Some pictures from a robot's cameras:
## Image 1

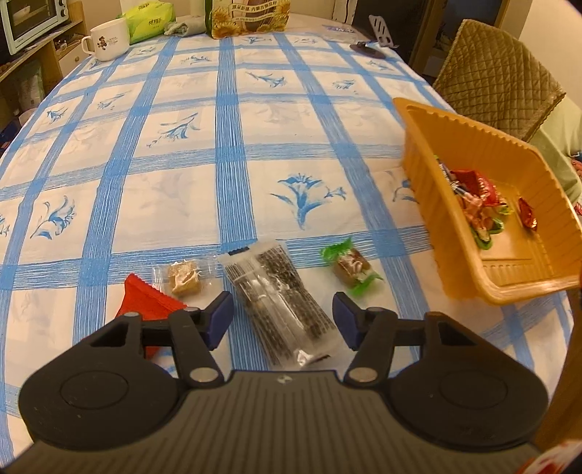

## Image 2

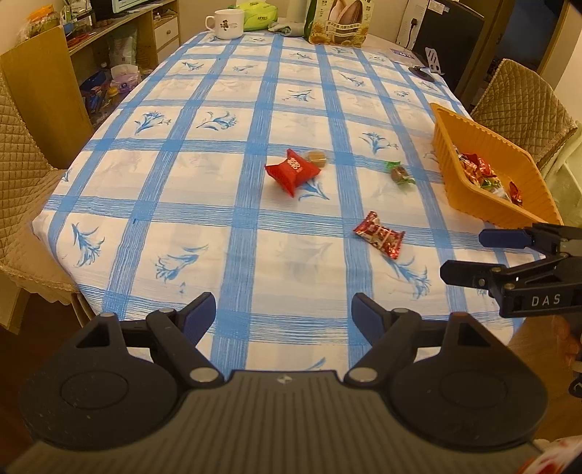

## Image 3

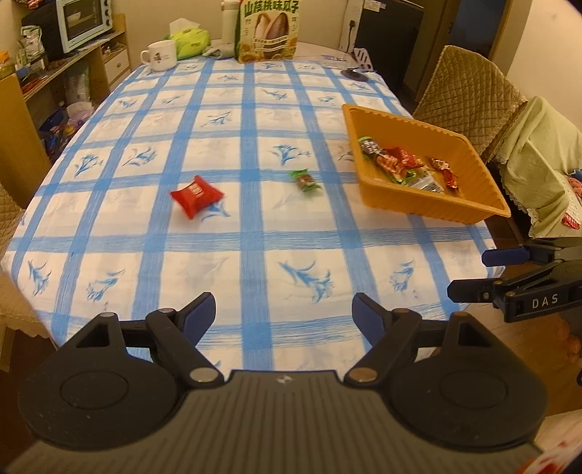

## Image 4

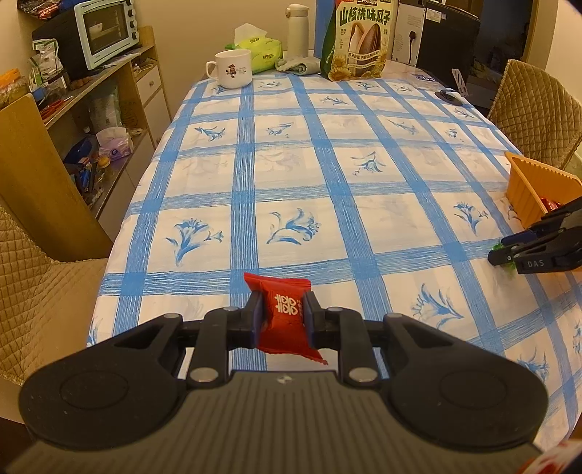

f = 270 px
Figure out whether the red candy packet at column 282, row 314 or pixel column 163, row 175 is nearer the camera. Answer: That would be the red candy packet at column 282, row 314.
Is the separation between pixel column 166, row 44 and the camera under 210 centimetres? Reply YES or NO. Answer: YES.
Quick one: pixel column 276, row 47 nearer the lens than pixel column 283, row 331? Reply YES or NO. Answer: NO.
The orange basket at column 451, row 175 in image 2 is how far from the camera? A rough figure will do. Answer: Estimated at 32 centimetres.
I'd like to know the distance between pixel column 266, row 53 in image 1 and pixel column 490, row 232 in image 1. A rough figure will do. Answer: Somewhere around 45 centimetres.
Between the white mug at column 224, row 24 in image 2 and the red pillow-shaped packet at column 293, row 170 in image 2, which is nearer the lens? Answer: That's the red pillow-shaped packet.
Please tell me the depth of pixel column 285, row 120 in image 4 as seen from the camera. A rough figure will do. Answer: It's about 45 centimetres away.
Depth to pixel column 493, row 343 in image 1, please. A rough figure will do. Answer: It's 17 centimetres away.
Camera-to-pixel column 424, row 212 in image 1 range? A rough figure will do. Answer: 22 centimetres, roughly.
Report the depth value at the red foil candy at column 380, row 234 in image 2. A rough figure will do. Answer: It's roughly 28 centimetres from the lens.
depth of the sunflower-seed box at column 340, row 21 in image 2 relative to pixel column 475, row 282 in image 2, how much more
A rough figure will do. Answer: I'd say 43 centimetres.
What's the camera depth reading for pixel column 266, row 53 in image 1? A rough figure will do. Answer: The camera is 42 centimetres from pixel column 266, row 53 in image 1.
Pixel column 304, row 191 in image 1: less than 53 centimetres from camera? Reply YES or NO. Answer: YES.
